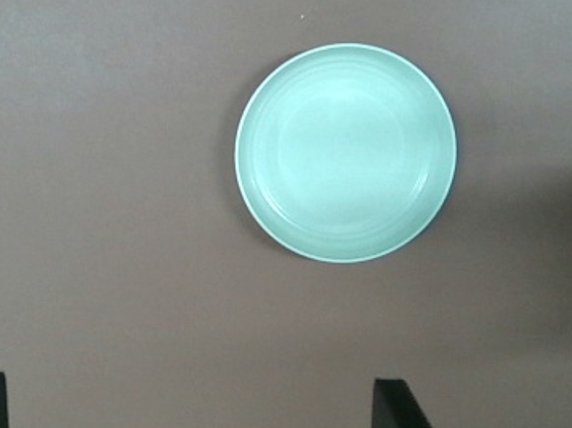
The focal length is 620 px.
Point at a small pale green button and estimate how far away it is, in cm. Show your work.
Pixel: (346, 135)
Edge pixels: (236, 153), (455, 153)
Size in the image = 455 - 236 = 219 px
Physical size ≈ 18.5 cm
Distance from the camera = focal length × physical size / size in the image = 620 × 18.5 / 219 = 52.4 cm
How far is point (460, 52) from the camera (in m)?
0.53
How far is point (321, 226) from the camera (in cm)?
54.7
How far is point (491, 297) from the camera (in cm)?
55.2
